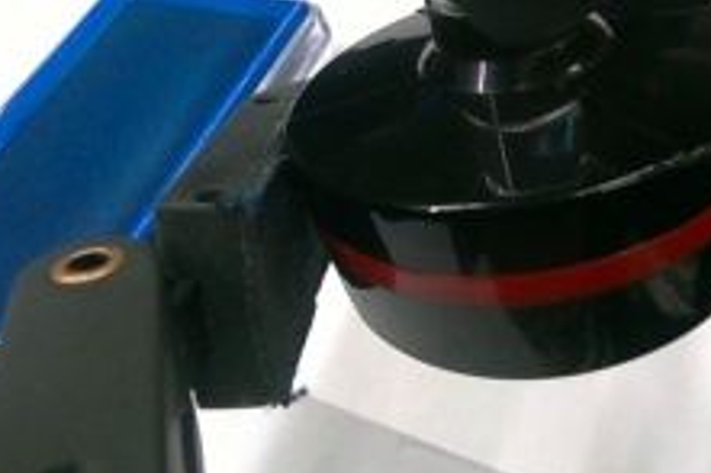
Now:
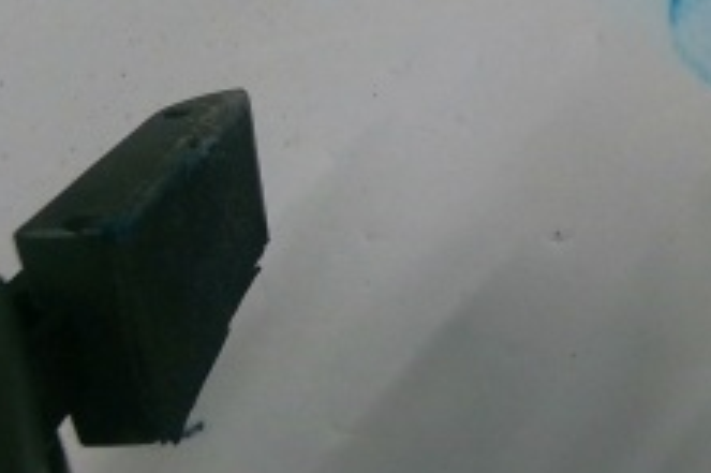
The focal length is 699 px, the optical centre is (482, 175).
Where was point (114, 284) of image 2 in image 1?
on the gripper
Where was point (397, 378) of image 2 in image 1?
out of view
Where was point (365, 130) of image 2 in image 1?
out of view
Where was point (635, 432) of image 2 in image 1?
out of view
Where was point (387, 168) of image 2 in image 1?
out of view
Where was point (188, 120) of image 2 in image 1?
on the gripper
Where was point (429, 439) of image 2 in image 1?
out of view
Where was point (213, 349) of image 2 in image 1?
on the gripper
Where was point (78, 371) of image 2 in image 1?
on the gripper
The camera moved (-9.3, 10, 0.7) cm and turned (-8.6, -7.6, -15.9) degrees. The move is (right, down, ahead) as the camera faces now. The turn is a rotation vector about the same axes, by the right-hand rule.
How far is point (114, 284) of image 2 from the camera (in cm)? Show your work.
Same point in image 1: it moves with the camera, so can't triangulate
Estimated depth ≈ 6.7 cm
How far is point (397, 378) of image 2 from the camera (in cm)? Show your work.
Same point in image 1: out of view, so can't triangulate
Estimated depth ≈ 12.1 cm
